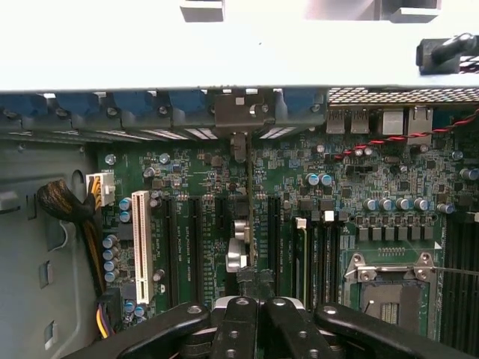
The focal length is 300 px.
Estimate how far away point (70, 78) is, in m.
0.076
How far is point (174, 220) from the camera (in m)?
0.229
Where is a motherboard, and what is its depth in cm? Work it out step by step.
Pixel: (338, 221)
Edges: (102, 213), (446, 227)
Size in the image = √((446 - 102)² + (227 - 213)²) = 344 px
Physical size ≈ 27.5 cm
Distance = focal length × physical size / size in the image = 300 × 27.5 / 344 = 24.0 cm
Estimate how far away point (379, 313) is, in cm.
23.9
